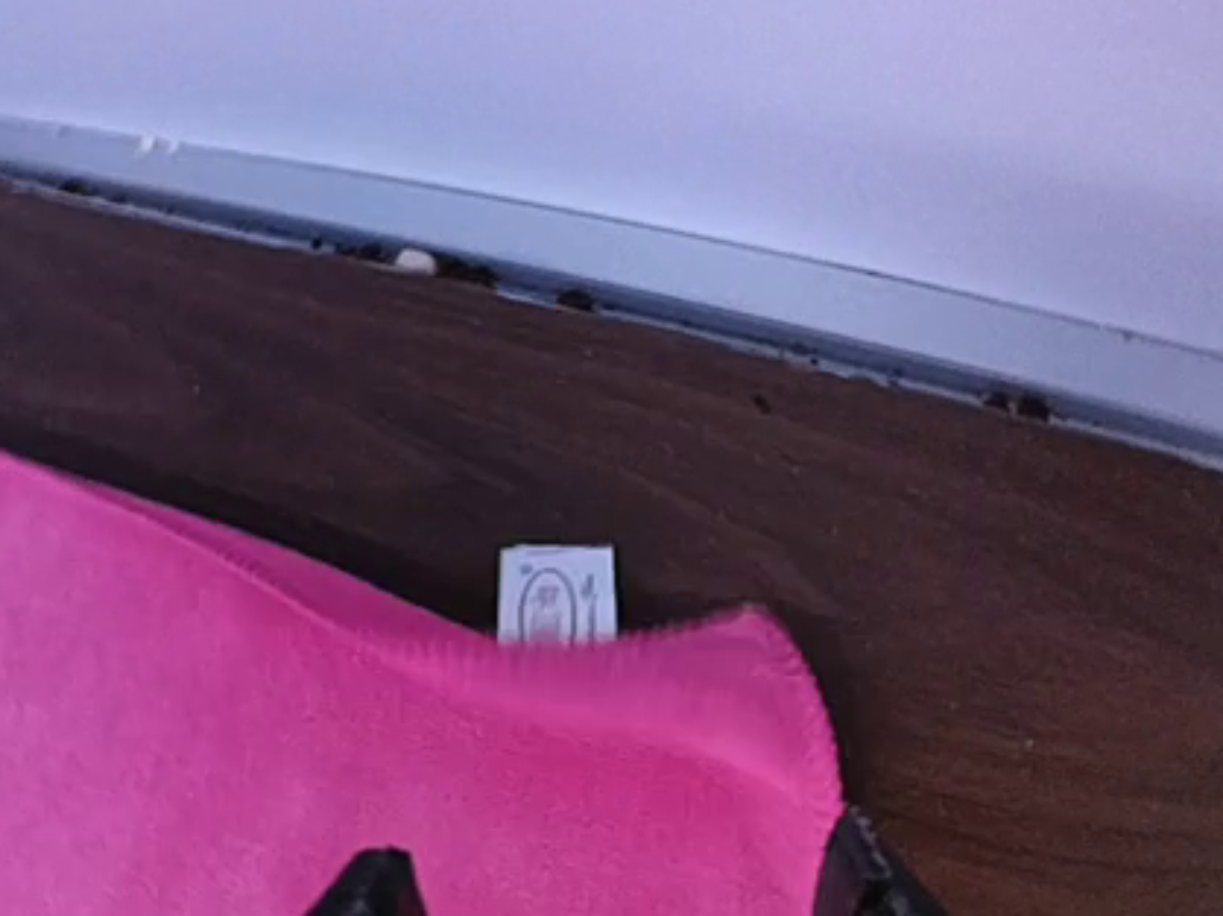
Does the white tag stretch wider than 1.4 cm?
yes
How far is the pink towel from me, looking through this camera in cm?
23.2 cm
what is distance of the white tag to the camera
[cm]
22.0 cm
